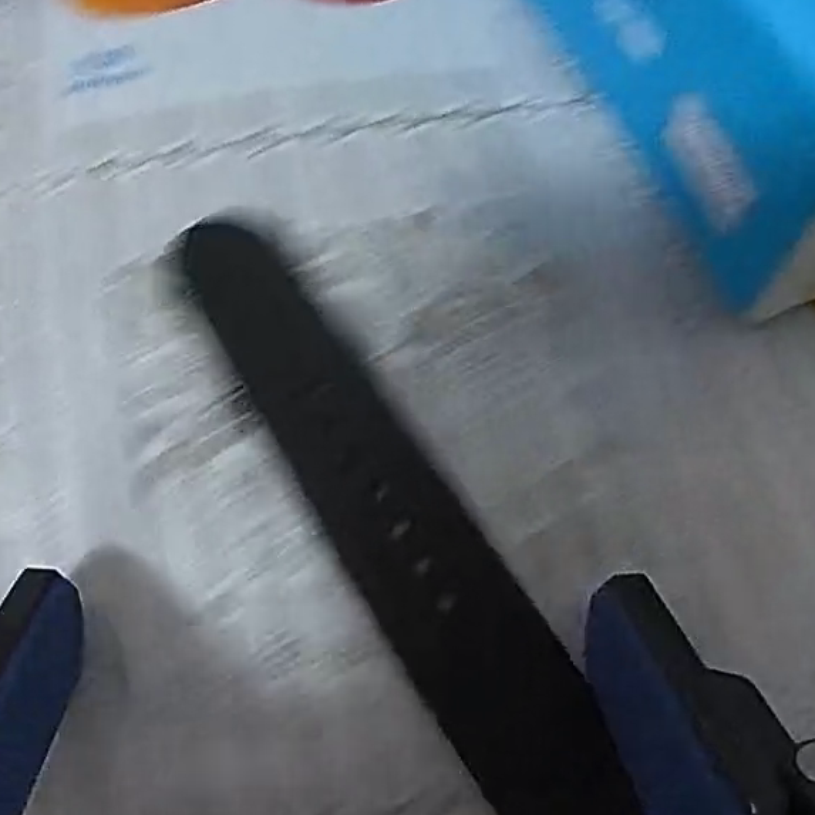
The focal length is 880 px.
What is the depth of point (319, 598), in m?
0.121
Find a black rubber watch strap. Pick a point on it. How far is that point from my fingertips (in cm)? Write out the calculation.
Where the fingertips would meet: at (329, 590), depth ~ 13.1 cm
Black rubber watch strap: at (346, 470), depth ~ 12.8 cm
Forward = object depth - fingertip depth = 12.8 - 13.1 = -0.3 cm
Right of the fingertips ~ 0.2 cm
Down from the fingertips ~ -1.9 cm
Straight-line distance = sqrt(forward**2 + right**2 + down**2) = sqrt((-0.3)**2 + 0.2**2 + (-1.9)**2) = 1.9 cm
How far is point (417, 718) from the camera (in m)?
0.113
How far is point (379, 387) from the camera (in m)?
0.136
